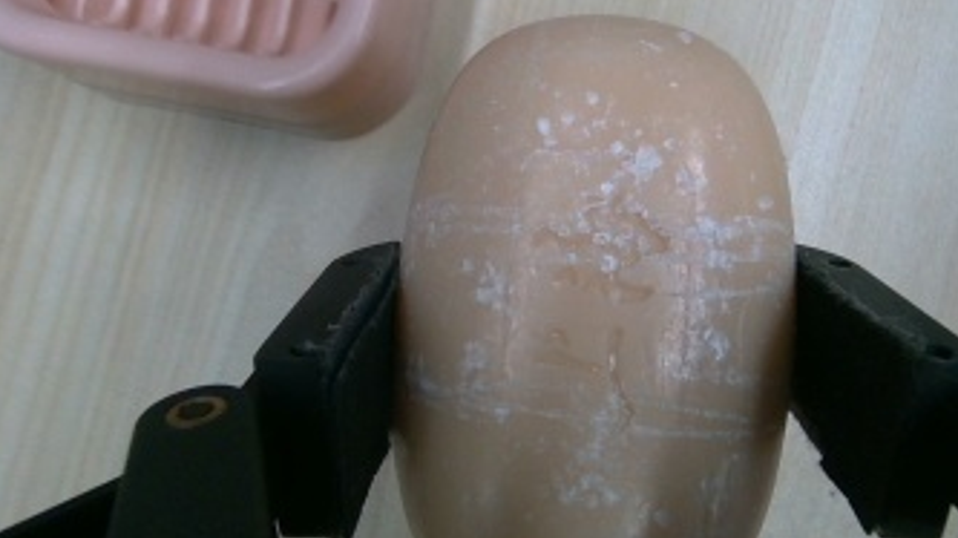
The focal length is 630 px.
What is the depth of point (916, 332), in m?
0.07
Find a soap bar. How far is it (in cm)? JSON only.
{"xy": [596, 315], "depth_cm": 7.4}
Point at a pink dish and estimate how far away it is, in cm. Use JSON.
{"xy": [243, 10], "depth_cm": 11.3}
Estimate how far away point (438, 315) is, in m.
0.08
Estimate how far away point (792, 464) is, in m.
0.14
